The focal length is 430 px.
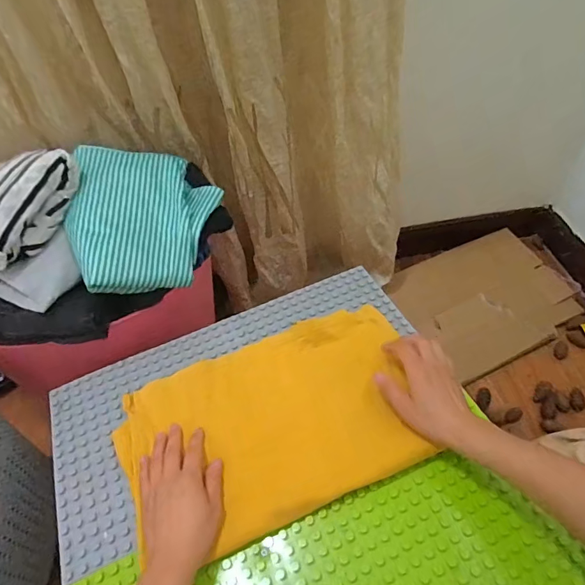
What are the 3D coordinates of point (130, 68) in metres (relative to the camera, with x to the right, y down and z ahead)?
(-0.237, -0.327, 0.623)

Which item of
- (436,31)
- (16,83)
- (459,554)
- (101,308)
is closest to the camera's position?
(459,554)

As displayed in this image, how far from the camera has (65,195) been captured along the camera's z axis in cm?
58.9

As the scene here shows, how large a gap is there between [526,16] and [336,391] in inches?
31.32

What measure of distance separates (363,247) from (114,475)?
636 mm

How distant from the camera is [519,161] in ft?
3.089

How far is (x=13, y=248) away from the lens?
22.13 inches

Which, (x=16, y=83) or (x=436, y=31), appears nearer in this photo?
(x=16, y=83)

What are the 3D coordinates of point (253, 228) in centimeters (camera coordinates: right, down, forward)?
(-7.6, -12.7, 84.2)

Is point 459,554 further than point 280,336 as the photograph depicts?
No

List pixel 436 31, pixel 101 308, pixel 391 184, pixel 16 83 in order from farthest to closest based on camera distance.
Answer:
pixel 436 31, pixel 391 184, pixel 16 83, pixel 101 308

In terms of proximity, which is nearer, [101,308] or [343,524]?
[343,524]

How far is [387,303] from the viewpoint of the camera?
652 mm

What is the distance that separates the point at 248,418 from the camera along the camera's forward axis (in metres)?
0.549

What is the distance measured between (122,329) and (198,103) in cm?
44.9

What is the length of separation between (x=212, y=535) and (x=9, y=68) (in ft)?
2.378

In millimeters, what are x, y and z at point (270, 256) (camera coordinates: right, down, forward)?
(-47, -76, 900)

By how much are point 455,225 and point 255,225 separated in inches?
24.35

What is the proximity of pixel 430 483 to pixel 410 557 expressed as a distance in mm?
80

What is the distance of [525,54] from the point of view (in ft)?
2.750

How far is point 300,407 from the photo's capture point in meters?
0.551

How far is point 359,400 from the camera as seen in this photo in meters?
0.542

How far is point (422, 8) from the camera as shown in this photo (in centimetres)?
101.9
